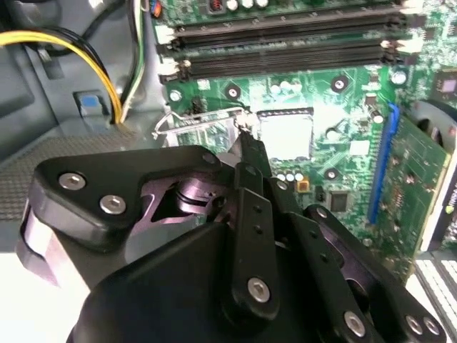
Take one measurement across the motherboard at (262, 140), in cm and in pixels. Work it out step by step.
Physical size ~ 18.7 cm
Opposite edges: (166, 140), (436, 140)
Size in the image = 436 - 166 = 270 px
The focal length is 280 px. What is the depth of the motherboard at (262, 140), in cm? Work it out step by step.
Depth = focal length * physical size / size in the image = 280 * 18.7 / 270 = 19.4 cm
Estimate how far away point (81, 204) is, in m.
0.067
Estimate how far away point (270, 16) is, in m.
0.174
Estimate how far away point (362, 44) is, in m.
0.178
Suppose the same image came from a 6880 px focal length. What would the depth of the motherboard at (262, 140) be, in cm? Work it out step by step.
Depth = focal length * physical size / size in the image = 6880 * 18.7 / 270 = 476.5 cm
